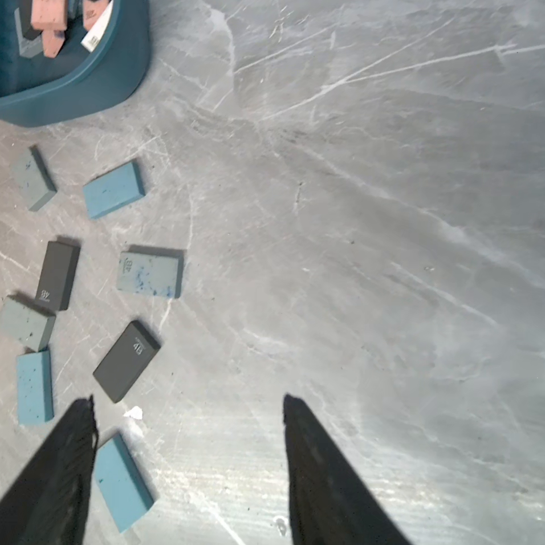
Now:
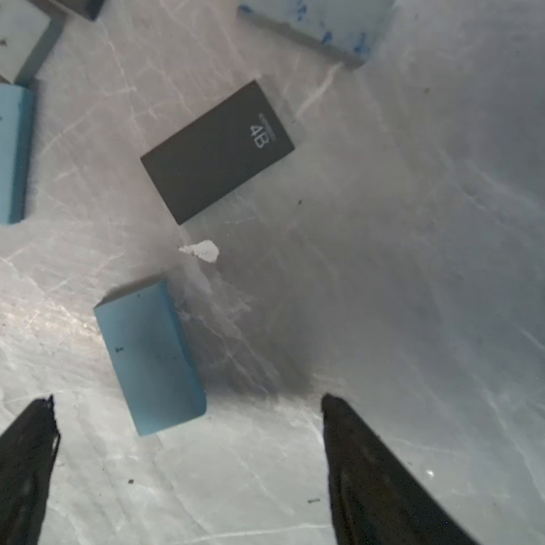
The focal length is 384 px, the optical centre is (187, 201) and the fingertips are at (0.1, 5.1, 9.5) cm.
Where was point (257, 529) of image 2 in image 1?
out of view
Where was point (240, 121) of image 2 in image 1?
[128, 343]
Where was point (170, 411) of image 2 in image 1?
[134, 513]
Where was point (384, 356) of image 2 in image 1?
[236, 454]
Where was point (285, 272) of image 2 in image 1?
[175, 415]
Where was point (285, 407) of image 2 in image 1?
[195, 500]
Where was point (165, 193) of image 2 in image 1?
[106, 390]
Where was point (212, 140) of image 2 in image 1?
[119, 356]
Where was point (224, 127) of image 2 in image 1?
[121, 349]
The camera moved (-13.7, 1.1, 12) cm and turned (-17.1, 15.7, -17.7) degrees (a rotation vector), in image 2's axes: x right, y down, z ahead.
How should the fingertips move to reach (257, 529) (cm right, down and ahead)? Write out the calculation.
Match in image 1: out of view, so can't triangulate
Estimated depth ≈ 13.8 cm
Right of the camera ≈ 2.5 cm
Down from the camera ≈ 11.0 cm
Offset = (right, down, depth) - fingertips = (2.5, 11.0, 13.8) - (0.1, 5.1, 9.5) = (2.4, 5.9, 4.3) cm
Between the fingers? no
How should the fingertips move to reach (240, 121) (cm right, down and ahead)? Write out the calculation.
Match in image 1: (128, 343)
Lens distortion: small
Without the rotation = (128, 343) rotated by (17.1, -15.7, 17.7) degrees = (-5, 189)
Parallax in x = -5 - 240 = -245 px
Pixels from centre = -5 - 187 = -192 px
Depth = (focal length · move right - pixels from centre · move ahead) / parallax = (384 · (-13.7) - (-192) · 12) / (-245) = (-5260.8 - (-2304)) / (-245) = -2956.8 / (-245) = 12.1 cm
Right of the camera = (x - centre x) · depth / focal length = (240 - 187) · 12.1 / 384 = 1.7 cm
Down from the camera = (y - centre y) · depth / focal length = (121 - 201) · 12.1 / 384 = -2.5 cm
Offset = (right, down, depth) - fingertips = (1.7, -2.5, 12.1) - (0.1, 5.1, 9.5) = (1.6, -7.6, 2.6) cm
Between the fingers? no
